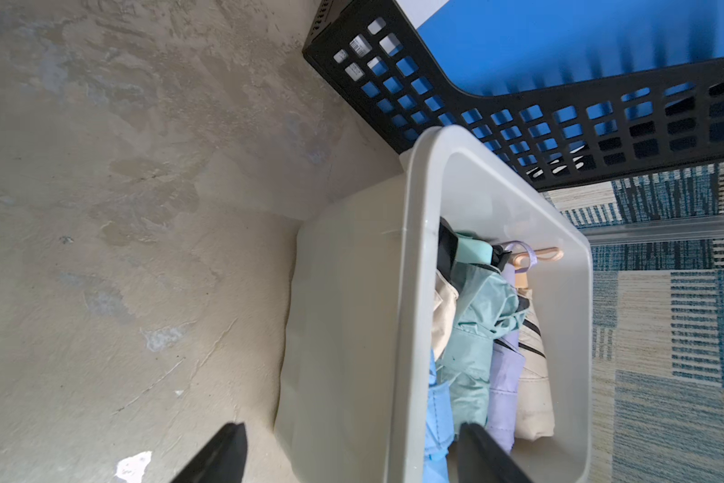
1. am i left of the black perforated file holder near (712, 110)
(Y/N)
Y
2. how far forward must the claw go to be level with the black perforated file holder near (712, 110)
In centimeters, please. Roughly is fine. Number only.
17
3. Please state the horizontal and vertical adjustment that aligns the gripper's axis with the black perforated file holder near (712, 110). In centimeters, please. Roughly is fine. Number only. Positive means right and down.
(25, -8)
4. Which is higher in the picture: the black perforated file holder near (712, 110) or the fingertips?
the black perforated file holder near (712, 110)
